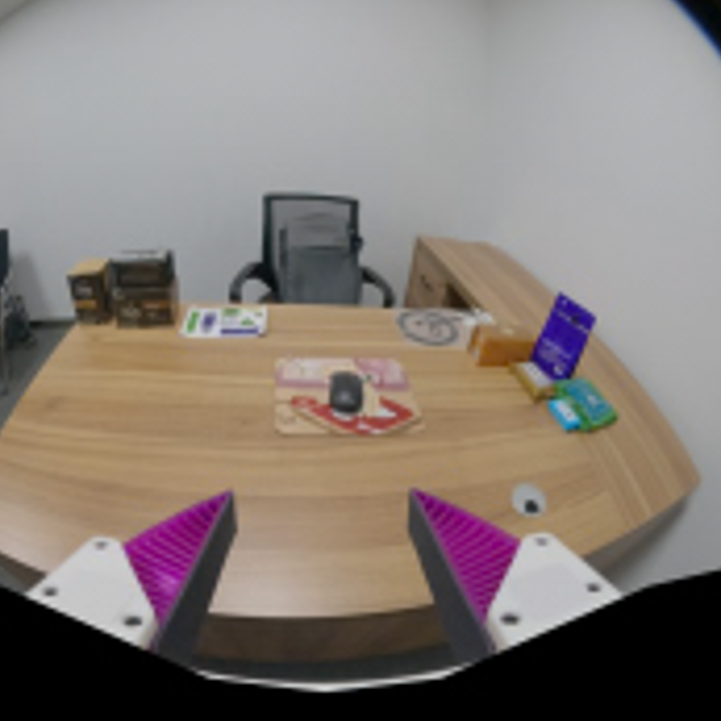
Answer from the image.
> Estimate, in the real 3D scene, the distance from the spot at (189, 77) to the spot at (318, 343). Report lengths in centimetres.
165.4 cm.
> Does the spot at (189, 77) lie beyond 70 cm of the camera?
Yes.
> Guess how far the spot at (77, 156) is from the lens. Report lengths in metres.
1.306 m.
